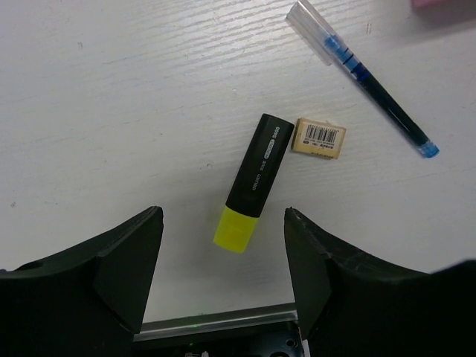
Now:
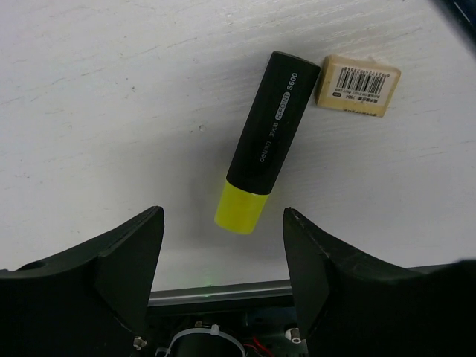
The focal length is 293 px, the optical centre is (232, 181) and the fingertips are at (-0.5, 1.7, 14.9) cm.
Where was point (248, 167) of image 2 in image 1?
[243, 194]
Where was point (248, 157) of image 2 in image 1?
[243, 185]
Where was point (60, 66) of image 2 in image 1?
[109, 116]
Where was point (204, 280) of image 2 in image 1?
[196, 309]
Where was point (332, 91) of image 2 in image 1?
[302, 140]
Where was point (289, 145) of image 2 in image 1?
[274, 178]
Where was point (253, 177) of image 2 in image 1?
[246, 202]
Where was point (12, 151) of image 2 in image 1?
[50, 180]
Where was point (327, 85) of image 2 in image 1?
[299, 135]
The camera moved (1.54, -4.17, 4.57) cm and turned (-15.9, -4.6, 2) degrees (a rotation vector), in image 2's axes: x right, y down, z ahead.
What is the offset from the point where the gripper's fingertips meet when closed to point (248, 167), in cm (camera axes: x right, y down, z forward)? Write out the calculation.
Same point in image 1: (243, 194)
Lens distortion: small
With the camera's turn undone = (243, 194) rotated by (15.9, 4.6, -2) degrees = (266, 110)
Parallax in y = 110 - 167 = -57 px
Pixels from centre = 110 - 181 = -71 px
Depth = (focal length * move down - pixels from centre * move ahead) / parallax = (293 * (-4.17) - (-71) * 4.57) / (-57) = (-1221.81 - (-324.47)) / (-57) = -897.34 / (-57) = 15.7 cm
Right of the camera = (x - centre x) * depth / focal length = (248 - 232) * 15.7 / 293 = 0.9 cm
Down from the camera = (y - centre y) * depth / focal length = (167 - 181) * 15.7 / 293 = -0.8 cm
From the fingertips = (right, down, depth) - fingertips = (0.9, -0.8, 15.7) - (-0.5, 1.7, 14.9) = (1.4, -2.5, 0.8) cm
Would the fingertips close on that exact spot? no
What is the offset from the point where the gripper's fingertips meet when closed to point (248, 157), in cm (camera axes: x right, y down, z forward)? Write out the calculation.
Same point in image 1: (243, 185)
Lens distortion: small
With the camera's turn undone = (243, 185) rotated by (15.9, 4.6, -2) degrees = (266, 101)
Parallax in y = 101 - 157 = -56 px
Pixels from centre = 101 - 181 = -80 px
Depth = (focal length * move down - pixels from centre * move ahead) / parallax = (293 * (-4.17) - (-80) * 4.57) / (-56) = (-1221.81 - (-365.6)) / (-56) = -856.21 / (-56) = 15.3 cm
Right of the camera = (x - centre x) * depth / focal length = (248 - 232) * 15.3 / 293 = 0.8 cm
Down from the camera = (y - centre y) * depth / focal length = (157 - 181) * 15.3 / 293 = -1.3 cm
From the fingertips = (right, down, depth) - fingertips = (0.8, -1.3, 15.3) - (-0.5, 1.7, 14.9) = (1.3, -3.0, 0.4) cm
Would the fingertips close on that exact spot? no
